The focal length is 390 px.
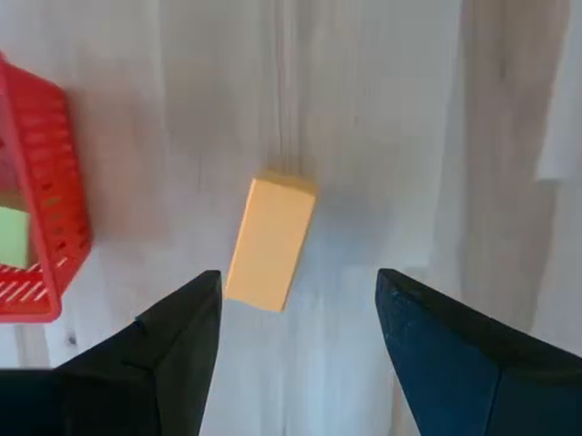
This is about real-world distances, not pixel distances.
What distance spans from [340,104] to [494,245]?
0.345 ft

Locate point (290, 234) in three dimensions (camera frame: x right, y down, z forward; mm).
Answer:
(-1, 7, 177)

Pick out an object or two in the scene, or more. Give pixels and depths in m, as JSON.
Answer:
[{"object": "orange bar", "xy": [270, 242], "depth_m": 0.178}]

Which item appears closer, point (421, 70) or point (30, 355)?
point (421, 70)

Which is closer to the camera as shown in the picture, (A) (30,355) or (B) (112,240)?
(B) (112,240)

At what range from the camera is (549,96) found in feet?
0.600

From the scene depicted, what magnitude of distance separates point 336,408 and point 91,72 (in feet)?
0.757

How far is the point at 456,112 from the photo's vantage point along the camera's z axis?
0.187 m

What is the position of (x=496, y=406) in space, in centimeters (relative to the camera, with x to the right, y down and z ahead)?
(3.2, 2.9, 6.2)

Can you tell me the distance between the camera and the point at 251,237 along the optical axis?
178mm

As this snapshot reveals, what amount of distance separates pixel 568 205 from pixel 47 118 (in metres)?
0.248

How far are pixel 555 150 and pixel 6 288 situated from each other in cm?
27.1

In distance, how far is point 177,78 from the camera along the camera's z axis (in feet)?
0.616

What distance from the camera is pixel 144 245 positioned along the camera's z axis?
213 millimetres

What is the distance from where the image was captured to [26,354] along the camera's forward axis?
0.238 metres

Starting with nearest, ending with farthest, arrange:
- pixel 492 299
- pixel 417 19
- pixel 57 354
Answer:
pixel 417 19 → pixel 492 299 → pixel 57 354

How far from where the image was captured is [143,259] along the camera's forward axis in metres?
0.215

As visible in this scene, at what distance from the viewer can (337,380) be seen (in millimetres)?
230
